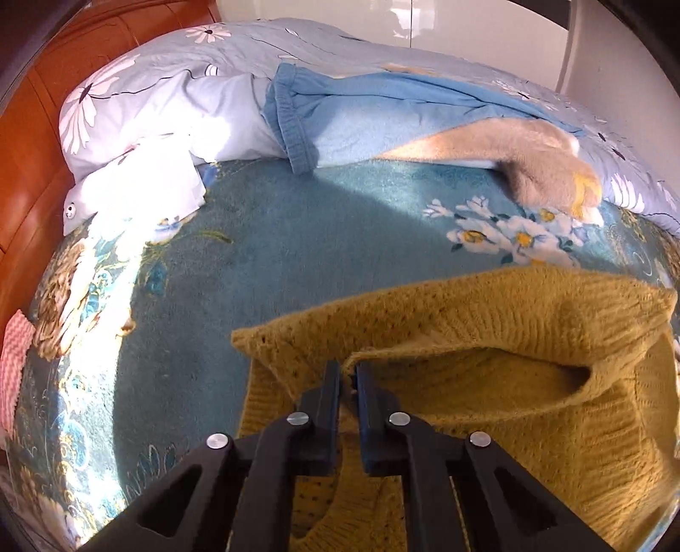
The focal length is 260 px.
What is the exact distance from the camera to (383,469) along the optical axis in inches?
2.57

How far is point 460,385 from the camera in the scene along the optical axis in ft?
0.480

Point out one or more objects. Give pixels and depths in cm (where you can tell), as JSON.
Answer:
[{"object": "beige plush garment", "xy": [531, 166], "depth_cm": 21.4}, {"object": "mustard-yellow knit sweater", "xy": [489, 348], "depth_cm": 15.2}, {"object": "teal floral blanket", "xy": [264, 263], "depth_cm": 22.4}, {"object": "daisy-print duvet", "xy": [140, 102]}, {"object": "wooden headboard", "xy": [30, 170]}]

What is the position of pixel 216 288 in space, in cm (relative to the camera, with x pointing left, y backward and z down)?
(11.4, -21.4, -0.9)

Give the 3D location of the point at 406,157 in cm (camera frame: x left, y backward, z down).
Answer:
(-7.2, -26.5, -16.4)

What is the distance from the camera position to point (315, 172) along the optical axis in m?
0.286

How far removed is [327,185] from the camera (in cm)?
27.3

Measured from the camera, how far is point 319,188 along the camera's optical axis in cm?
27.1

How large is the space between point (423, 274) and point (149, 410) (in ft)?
0.856

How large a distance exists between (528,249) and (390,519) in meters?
0.267

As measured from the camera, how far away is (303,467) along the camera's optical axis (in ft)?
0.214

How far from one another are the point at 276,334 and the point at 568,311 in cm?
20.5

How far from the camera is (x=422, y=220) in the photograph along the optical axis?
24.4 cm

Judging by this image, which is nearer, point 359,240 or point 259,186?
point 359,240

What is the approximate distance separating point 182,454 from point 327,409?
0.149 metres

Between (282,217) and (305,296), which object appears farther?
(282,217)

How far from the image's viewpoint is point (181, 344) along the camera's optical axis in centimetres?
18.8

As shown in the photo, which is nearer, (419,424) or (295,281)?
(419,424)
